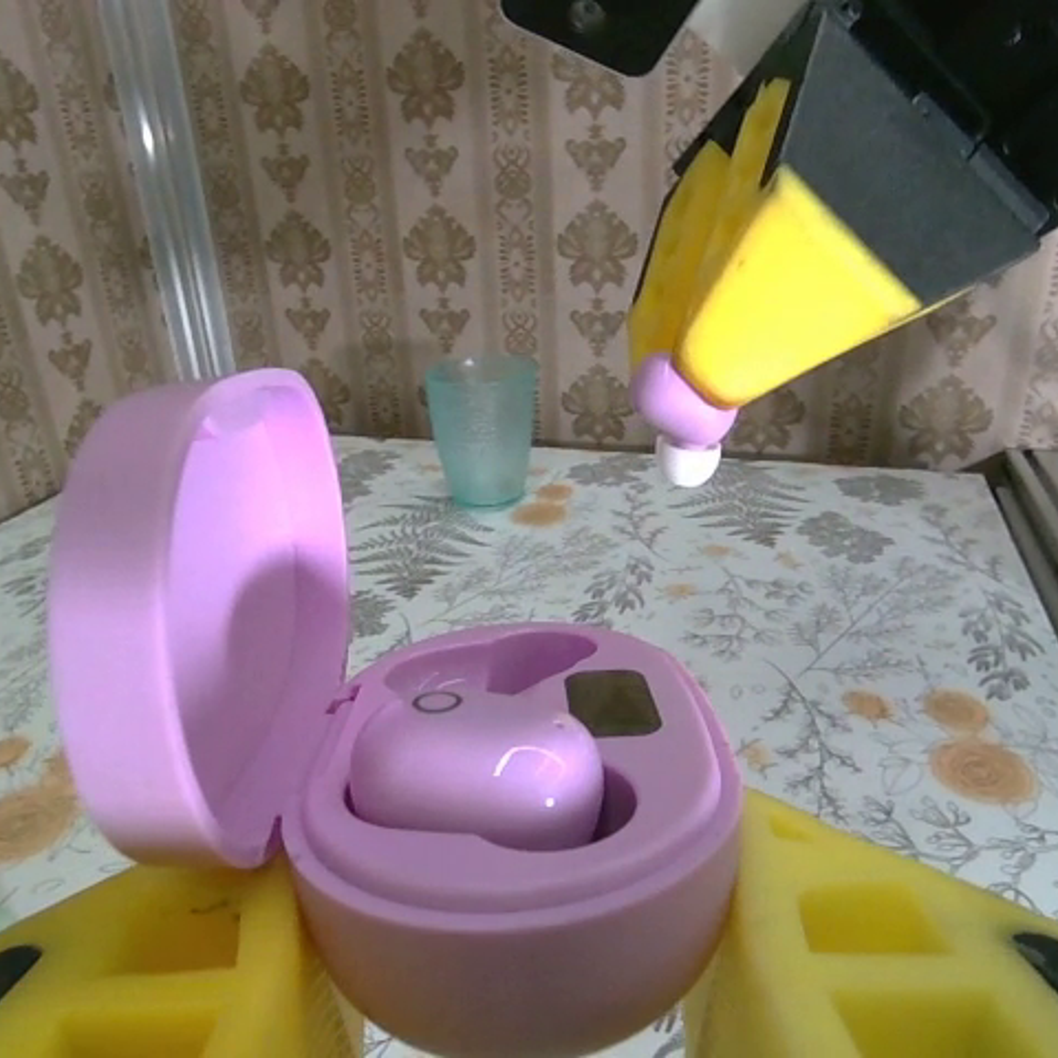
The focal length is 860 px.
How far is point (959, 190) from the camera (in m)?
0.153
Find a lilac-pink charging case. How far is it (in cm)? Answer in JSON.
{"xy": [214, 710], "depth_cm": 7.8}
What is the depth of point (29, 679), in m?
0.454
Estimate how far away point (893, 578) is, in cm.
50.3
